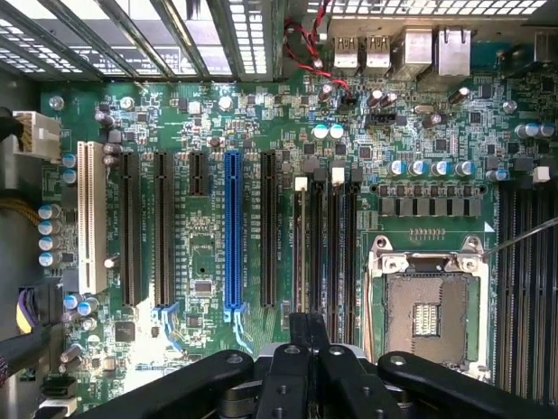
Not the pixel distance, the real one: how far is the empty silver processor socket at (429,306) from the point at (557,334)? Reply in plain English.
81 mm or so.

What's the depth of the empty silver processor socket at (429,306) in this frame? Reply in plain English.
The camera is 212 mm from the empty silver processor socket at (429,306).

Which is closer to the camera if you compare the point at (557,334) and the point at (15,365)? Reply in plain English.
It's the point at (15,365).

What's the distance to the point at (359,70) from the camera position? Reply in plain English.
Approximately 209 mm.

